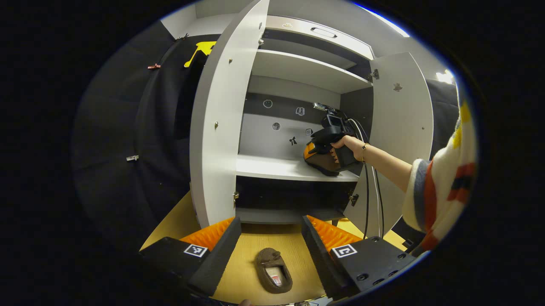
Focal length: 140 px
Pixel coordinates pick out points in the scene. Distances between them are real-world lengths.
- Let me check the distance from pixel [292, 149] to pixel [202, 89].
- 58.3 cm.
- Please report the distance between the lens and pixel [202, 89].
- 10.5 cm.
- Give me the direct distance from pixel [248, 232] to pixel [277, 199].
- 21.3 cm.
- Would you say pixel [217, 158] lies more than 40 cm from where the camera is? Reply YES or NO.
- NO.
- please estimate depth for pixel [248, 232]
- 48.0 cm.
